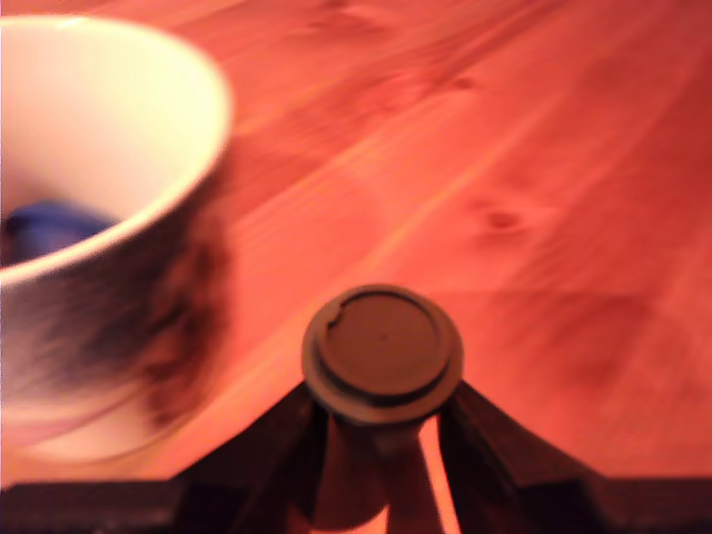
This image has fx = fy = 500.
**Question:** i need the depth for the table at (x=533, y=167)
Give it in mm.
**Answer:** 232 mm.

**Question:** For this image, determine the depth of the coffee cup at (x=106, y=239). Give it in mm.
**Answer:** 78 mm.

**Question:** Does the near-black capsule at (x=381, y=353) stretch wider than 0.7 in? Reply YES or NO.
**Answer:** YES.

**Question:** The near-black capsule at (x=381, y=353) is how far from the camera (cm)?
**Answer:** 10.0 cm.

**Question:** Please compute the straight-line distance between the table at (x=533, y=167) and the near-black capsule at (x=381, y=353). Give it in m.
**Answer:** 0.165 m.

